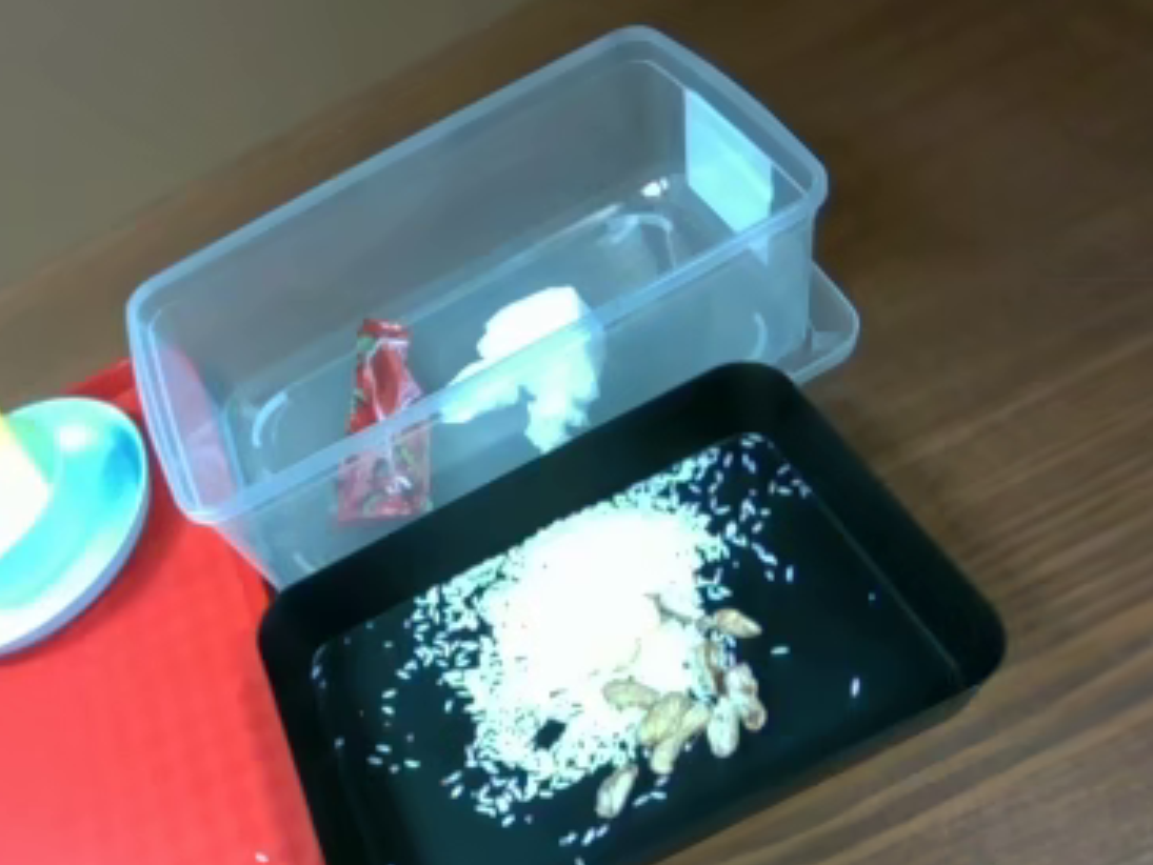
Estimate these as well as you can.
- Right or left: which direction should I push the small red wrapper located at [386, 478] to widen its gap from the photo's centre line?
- left
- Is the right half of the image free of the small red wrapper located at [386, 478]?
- yes
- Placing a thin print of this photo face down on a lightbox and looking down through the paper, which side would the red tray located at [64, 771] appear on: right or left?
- right
